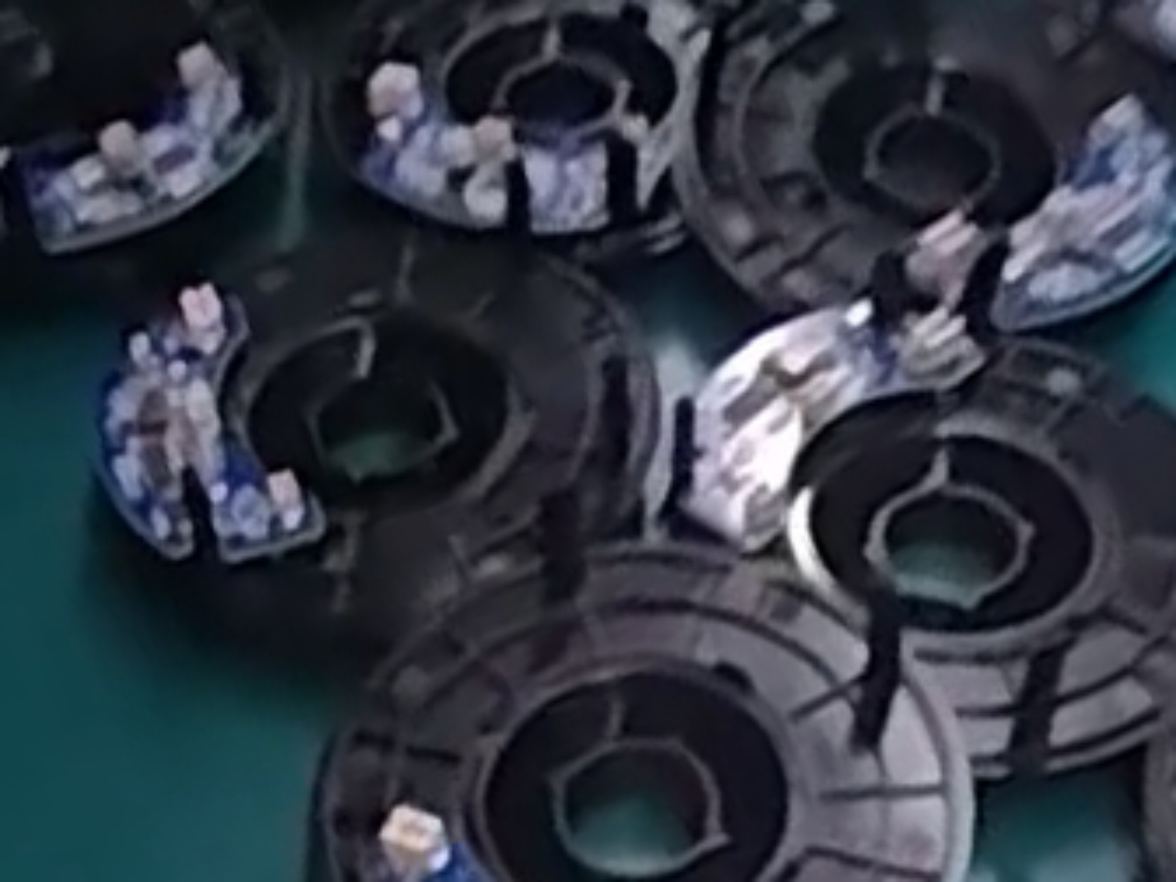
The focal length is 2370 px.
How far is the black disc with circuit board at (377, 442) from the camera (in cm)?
44.4
